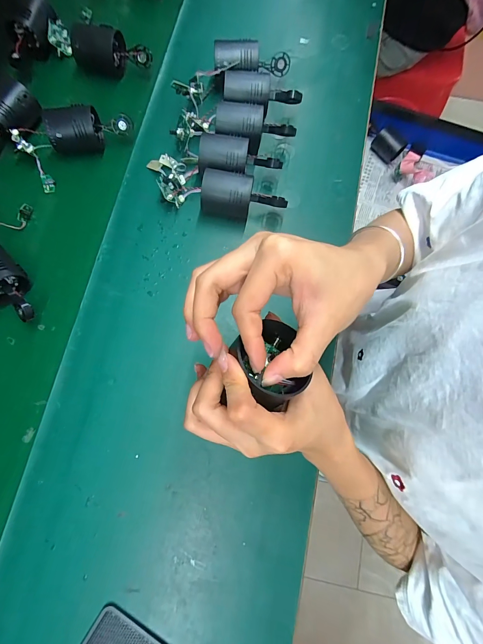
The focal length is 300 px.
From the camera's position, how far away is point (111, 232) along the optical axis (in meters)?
0.42

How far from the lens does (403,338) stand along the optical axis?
28.5 cm

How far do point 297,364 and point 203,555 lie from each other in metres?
0.30

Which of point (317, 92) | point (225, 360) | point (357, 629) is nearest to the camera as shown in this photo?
point (225, 360)

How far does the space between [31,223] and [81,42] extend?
28.9cm

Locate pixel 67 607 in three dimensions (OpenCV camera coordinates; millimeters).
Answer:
(-196, 317, 325)

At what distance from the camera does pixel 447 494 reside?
22.0 cm

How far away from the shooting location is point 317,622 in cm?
98.1

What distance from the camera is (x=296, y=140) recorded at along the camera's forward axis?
477 millimetres

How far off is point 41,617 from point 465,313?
52.0 centimetres

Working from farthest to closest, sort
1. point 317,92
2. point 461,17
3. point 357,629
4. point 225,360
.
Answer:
point 357,629, point 461,17, point 317,92, point 225,360

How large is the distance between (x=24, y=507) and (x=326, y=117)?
2.268ft

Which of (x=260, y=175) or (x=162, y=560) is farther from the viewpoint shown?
(x=260, y=175)

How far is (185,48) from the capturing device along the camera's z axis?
51.8 cm

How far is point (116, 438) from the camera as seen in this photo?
360mm

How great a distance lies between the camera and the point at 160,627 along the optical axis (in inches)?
12.73

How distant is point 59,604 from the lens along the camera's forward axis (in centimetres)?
32.4

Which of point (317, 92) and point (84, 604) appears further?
point (317, 92)

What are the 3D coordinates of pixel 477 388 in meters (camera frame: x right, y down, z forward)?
(0.163, 0.046, 0.218)

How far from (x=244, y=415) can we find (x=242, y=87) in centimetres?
47.6

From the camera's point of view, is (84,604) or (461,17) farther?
(461,17)

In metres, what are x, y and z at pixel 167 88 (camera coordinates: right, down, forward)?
(-0.112, -0.347, 0.444)

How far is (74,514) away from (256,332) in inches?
13.50
